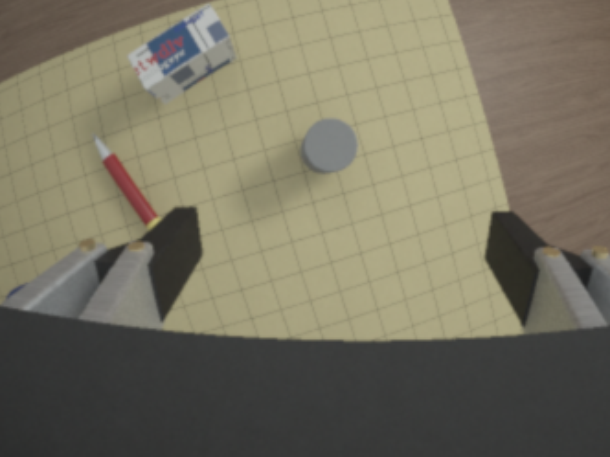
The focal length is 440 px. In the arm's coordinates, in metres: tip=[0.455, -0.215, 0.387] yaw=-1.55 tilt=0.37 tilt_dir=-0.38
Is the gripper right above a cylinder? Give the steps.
Cylinder: at (329, 145)
Spot straight below the gripper: (298, 199)
Offset right in the image ≈ 0.024 m
Offset up in the image ≈ 0.051 m
Image right, in the arm's axes = (cos(yaw), sin(yaw)) = (cos(-1.55), sin(-1.55)) = (0.021, -1.000)
Image up, in the arm's axes = (-sin(yaw), cos(yaw)) = (1.000, 0.021)
Move = offset right * image right + offset up * image up = 0.024 * (0.021, -1.000) + 0.051 * (1.000, 0.021) = (0.052, -0.023) m
Goal = tip + move = (0.455, -0.215) + (0.052, -0.023) = (0.507, -0.238) m
Distance to move = sqrt(0.052^2 + (-0.023)^2) = 0.057 m
Lined up (within 0.02 m)? 0.057 >= 0.02, so no
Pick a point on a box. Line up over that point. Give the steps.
Box: at (182, 55)
Spot straight below the gripper: (298, 199)
Offset right in the image ≈ -0.112 m
Offset up in the image ≈ 0.130 m
Image right, in the arm's axes = (cos(yaw), sin(yaw)) = (cos(-1.55), sin(-1.55)) = (0.021, -1.000)
Image up, in the arm's axes = (-sin(yaw), cos(yaw)) = (1.000, 0.021)
Move = offset right * image right + offset up * image up = -0.112 * (0.021, -1.000) + 0.130 * (1.000, 0.021) = (0.128, 0.115) m
Goal = tip + move = (0.455, -0.215) + (0.128, 0.115) = (0.583, -0.100) m
Distance to move = sqrt(0.128^2 + 0.115^2) = 0.172 m
Lined up before the move (within 0.02 m)? 0.172 >= 0.02, so no
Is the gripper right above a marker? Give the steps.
Marker: at (127, 184)
Spot straight below the gripper: (298, 199)
Offset right in the image ≈ -0.180 m
Offset up in the image ≈ 0.014 m
Image right, in the arm's axes = (cos(yaw), sin(yaw)) = (cos(-1.55), sin(-1.55)) = (0.021, -1.000)
Image up, in the arm's axes = (-sin(yaw), cos(yaw)) = (1.000, 0.021)
Move = offset right * image right + offset up * image up = -0.180 * (0.021, -1.000) + 0.014 * (1.000, 0.021) = (0.010, 0.180) m
Goal = tip + move = (0.455, -0.215) + (0.010, 0.180) = (0.465, -0.035) m
Distance to move = sqrt(0.010^2 + 0.180^2) = 0.180 m
Lined up (within 0.02 m)? 0.180 >= 0.02, so no
